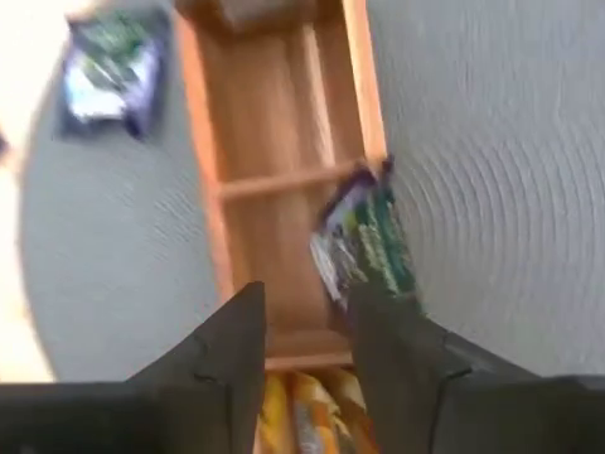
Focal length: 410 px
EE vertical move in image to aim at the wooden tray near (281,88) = up
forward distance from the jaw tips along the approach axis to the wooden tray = 12.4 centimetres
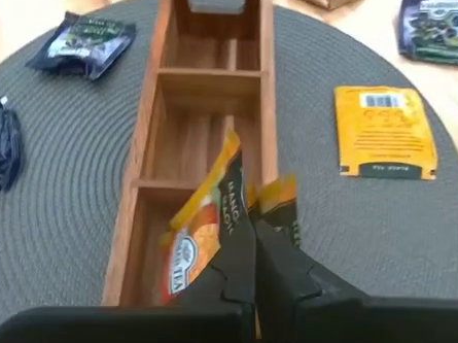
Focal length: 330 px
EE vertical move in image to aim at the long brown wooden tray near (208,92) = up
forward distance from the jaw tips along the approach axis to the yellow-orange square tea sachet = 13.0 centimetres
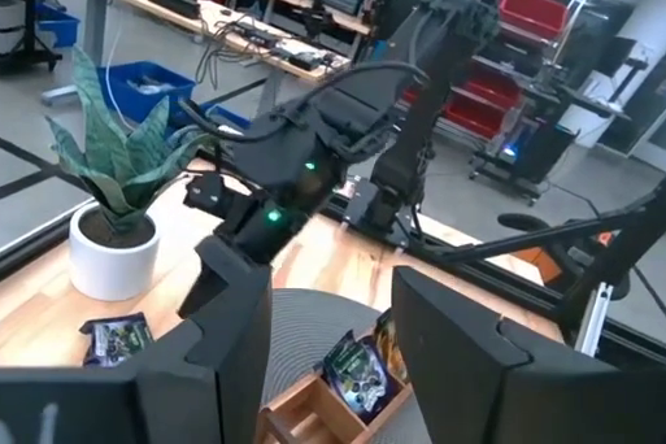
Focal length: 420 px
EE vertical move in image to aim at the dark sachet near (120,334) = down
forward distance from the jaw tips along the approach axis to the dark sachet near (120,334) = 27.1 centimetres
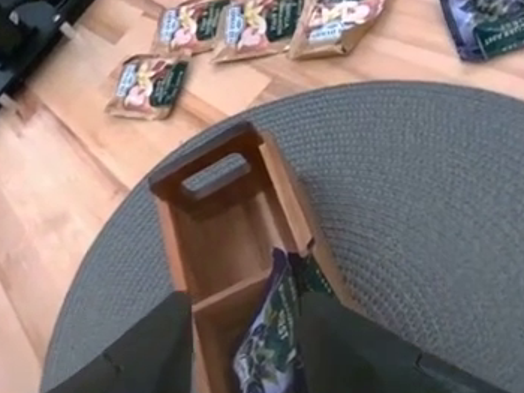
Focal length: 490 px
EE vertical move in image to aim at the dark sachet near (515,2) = up
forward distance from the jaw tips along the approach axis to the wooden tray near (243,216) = 19.6 centimetres
